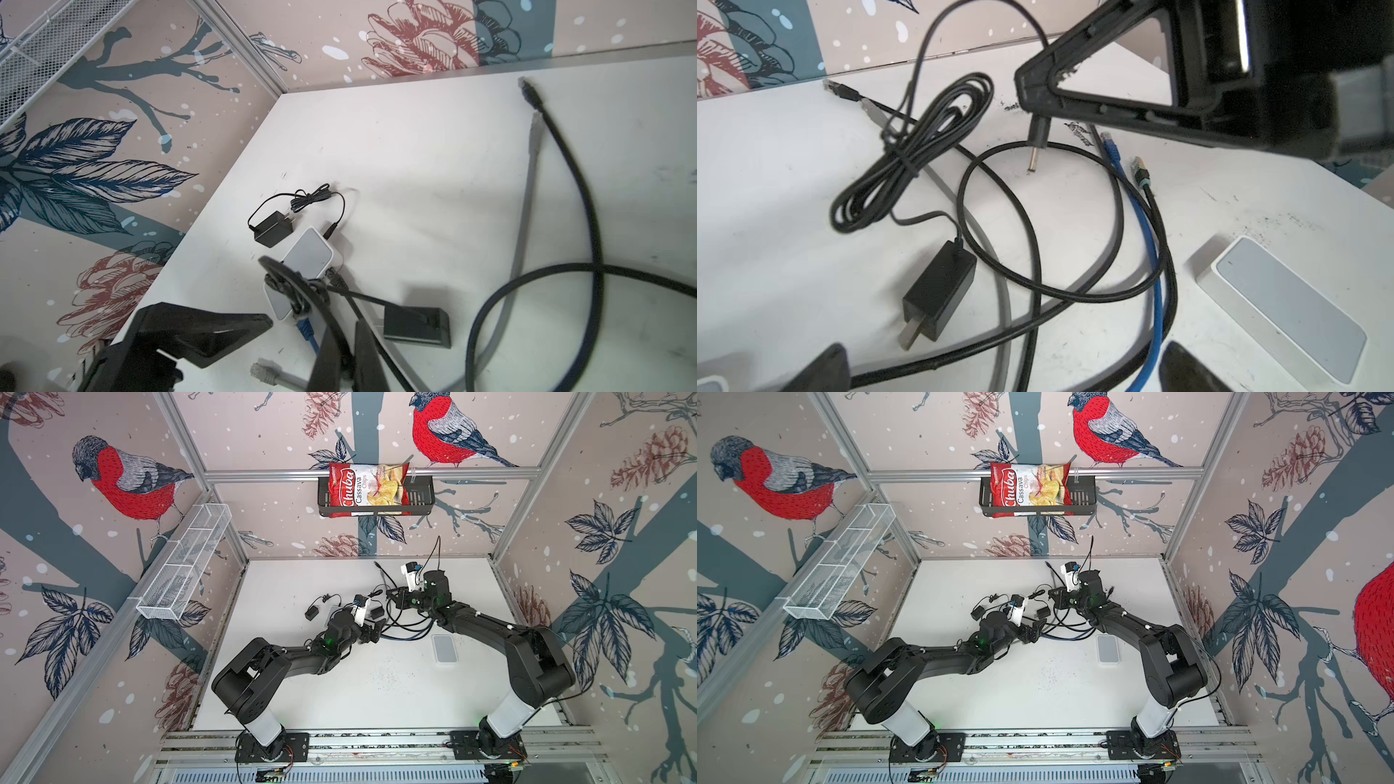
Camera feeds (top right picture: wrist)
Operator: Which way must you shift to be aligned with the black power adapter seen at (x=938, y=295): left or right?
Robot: Left, that's it.
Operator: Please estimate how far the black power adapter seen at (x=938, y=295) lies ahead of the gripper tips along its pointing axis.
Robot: Around 0.087 m forward.
